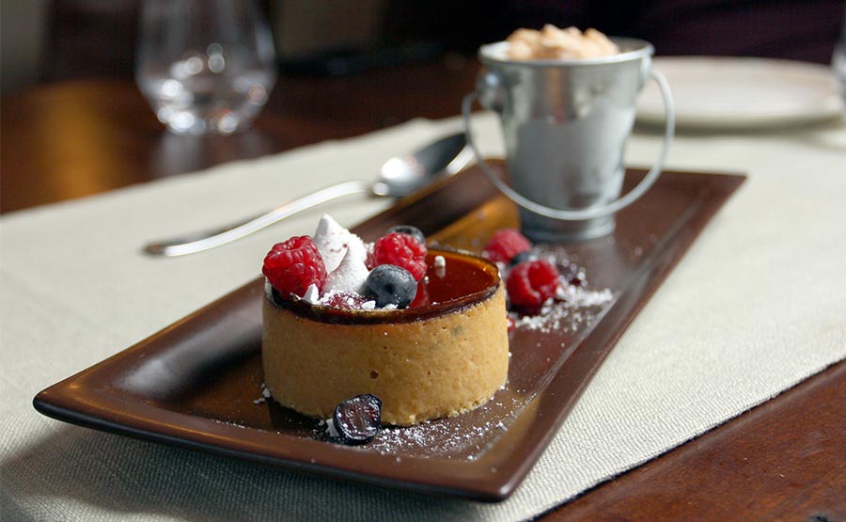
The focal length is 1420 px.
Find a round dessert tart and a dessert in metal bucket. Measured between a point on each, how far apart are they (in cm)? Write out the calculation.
Round dessert tart: at (394, 347), depth ≈ 44.1 cm
Dessert in metal bucket: at (567, 127), depth ≈ 60.5 cm
Difference across the image ≈ 10.9 cm
Depth difference = 60.5 − 44.1 = 16.4 cm
Distance = √(difference across the image² + depth difference²) = √(10.9² + 16.4²) = 19.7 cm
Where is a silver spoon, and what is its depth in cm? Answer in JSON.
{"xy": [386, 183], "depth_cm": 70.5}
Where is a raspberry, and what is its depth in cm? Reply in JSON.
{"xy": [294, 266], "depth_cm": 44.9}
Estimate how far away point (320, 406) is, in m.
0.450
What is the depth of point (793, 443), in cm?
42.4
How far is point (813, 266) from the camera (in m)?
0.574
